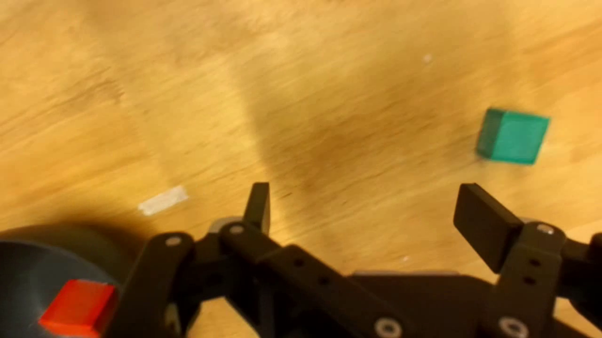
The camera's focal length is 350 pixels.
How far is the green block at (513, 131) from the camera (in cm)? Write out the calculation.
Real size: about 3.4 cm
Opposite edges: (507, 161), (517, 112)
Size in the image = sqrt((517 - 507)^2 + (161 - 112)^2) = 50 px
Depth = focal length * real size / size in the image = 350 * 3.4 / 50 = 23.8 cm
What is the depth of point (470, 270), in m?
0.293
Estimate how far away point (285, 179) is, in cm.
27.3
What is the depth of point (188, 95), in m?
0.254
